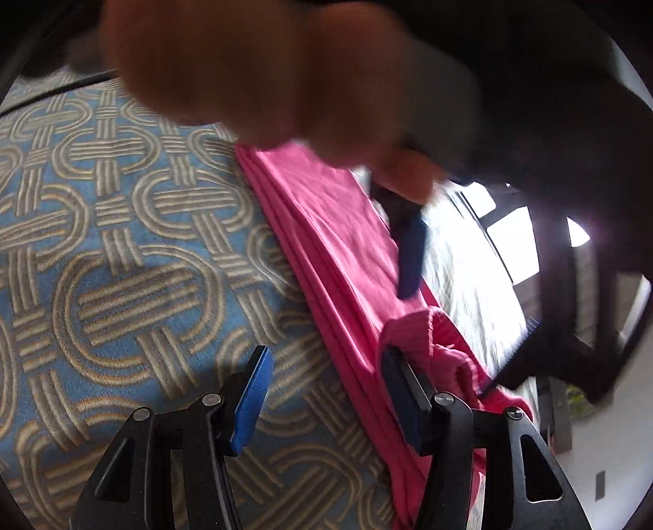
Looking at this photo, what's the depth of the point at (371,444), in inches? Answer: The point at (371,444) lies at roughly 5.1 in from the camera.
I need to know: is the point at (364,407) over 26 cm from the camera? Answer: no
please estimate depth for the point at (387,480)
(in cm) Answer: From the viewpoint of this photo, the point at (387,480) is 12.0 cm away.
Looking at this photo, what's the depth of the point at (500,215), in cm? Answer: The point at (500,215) sits 188.3 cm from the camera.
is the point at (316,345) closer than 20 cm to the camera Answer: yes
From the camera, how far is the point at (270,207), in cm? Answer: The camera sees the point at (270,207) at a depth of 17.6 cm.
